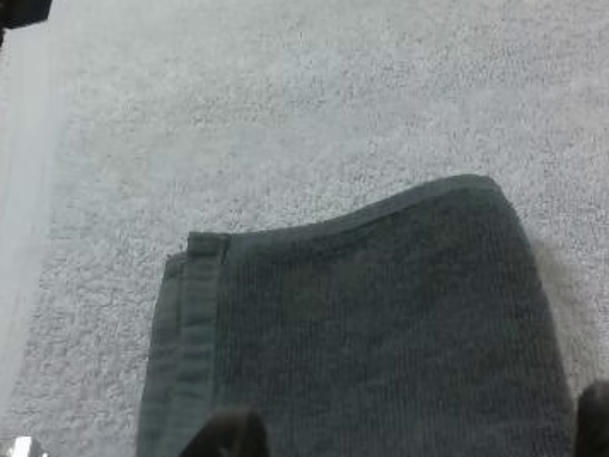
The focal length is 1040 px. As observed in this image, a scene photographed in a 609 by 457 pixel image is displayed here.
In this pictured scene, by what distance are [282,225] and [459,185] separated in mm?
77

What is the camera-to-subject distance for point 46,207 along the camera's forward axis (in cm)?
44.2

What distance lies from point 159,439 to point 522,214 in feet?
0.514

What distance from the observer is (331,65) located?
468 mm

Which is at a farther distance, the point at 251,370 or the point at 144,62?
the point at 144,62

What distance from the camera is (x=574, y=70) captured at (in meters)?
0.435

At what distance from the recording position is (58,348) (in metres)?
0.392

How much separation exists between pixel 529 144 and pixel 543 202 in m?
0.032

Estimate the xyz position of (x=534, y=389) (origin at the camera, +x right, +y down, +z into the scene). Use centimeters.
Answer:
(7.1, 5.0, 32.0)

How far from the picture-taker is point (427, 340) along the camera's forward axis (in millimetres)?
336

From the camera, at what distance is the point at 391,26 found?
0.477 metres

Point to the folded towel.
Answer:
(357, 365)

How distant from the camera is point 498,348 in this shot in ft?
1.083

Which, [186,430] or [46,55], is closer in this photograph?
[186,430]

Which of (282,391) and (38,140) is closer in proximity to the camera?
(282,391)

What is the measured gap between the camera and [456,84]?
17.50 inches

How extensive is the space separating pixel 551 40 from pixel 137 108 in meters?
0.187

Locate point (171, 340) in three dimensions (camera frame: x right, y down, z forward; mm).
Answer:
(-47, 40, 375)
